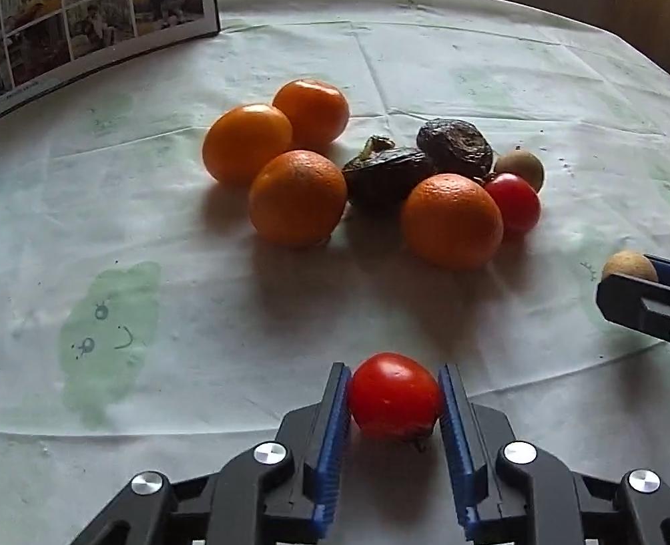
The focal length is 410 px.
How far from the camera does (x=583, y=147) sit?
0.738 feet

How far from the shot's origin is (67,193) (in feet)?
0.627

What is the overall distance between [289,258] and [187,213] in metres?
0.057

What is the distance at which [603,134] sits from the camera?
0.789 feet

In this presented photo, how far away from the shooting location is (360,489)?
109 millimetres

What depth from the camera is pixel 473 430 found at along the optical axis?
85 millimetres

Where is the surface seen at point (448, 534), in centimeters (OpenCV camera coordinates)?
(3.1, 7.7, 9.9)

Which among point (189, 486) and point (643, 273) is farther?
point (643, 273)

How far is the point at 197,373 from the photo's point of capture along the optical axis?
132 millimetres

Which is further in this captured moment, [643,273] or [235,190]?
[235,190]

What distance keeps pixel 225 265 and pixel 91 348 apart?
0.064 m

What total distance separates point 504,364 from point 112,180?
209mm

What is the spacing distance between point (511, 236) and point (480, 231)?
43 mm

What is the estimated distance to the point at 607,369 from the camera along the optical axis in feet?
0.426

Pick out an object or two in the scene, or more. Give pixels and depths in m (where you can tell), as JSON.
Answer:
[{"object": "small red tomato", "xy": [393, 400], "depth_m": 0.105}, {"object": "photo board", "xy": [76, 16]}]

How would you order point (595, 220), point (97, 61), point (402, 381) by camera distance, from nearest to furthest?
1. point (402, 381)
2. point (595, 220)
3. point (97, 61)

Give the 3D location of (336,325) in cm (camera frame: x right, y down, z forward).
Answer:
(0.0, 1.9, 14.5)

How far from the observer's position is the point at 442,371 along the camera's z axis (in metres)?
0.114
